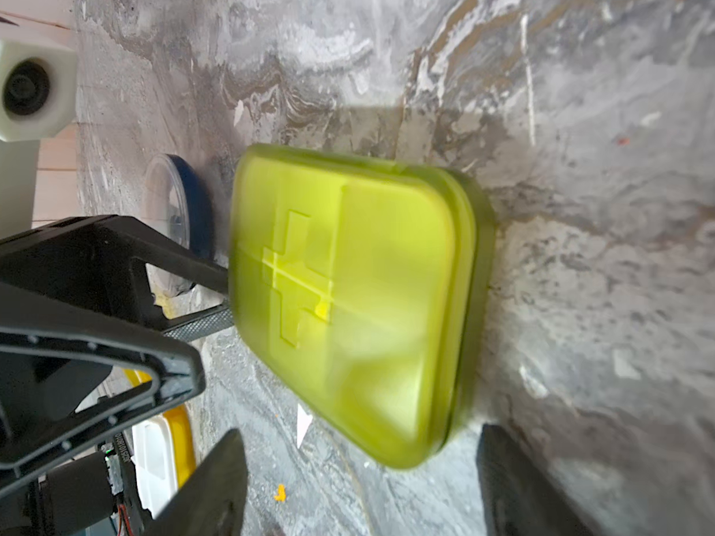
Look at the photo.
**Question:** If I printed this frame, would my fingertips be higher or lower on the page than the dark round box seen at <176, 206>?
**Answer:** lower

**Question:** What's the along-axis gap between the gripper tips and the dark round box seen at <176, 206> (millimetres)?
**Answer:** 124

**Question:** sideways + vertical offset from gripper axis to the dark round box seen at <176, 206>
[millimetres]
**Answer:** left by 102; up by 7

